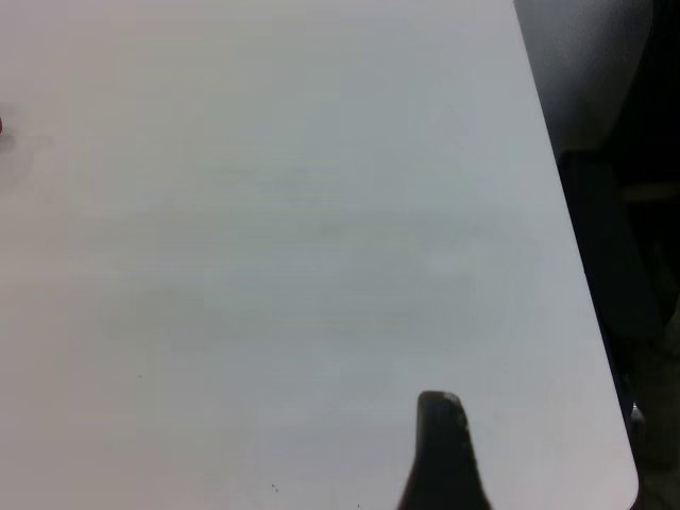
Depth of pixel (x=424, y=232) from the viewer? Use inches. Approximately 21.7 in.
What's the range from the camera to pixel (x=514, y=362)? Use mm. Roughly 494 mm from the viewpoint.
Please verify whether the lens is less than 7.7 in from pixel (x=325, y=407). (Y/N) N
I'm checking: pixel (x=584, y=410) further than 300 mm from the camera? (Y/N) Y
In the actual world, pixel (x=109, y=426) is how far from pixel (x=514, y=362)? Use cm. It comes to 30.1 cm.
